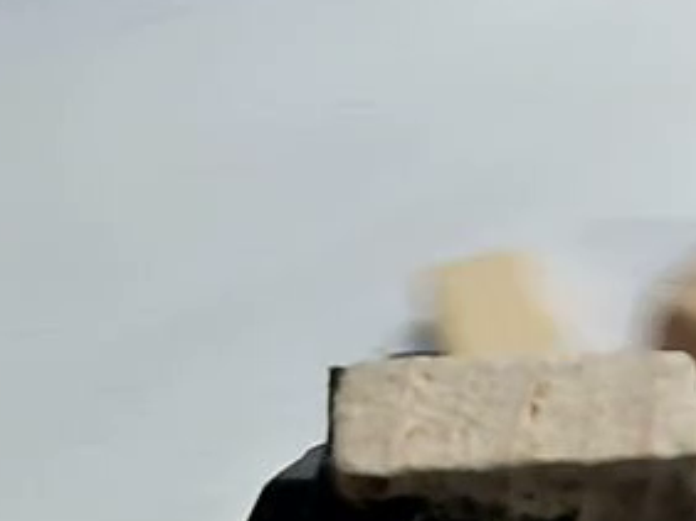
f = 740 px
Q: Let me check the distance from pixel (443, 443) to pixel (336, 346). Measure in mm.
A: 188
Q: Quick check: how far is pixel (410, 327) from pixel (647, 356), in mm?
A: 188
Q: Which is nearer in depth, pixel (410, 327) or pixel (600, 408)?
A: pixel (600, 408)
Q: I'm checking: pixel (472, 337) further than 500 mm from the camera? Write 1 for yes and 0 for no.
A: 0
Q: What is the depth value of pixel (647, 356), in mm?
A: 61
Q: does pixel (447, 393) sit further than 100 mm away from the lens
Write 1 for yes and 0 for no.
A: 0
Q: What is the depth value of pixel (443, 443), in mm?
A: 60
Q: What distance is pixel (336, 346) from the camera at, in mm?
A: 247
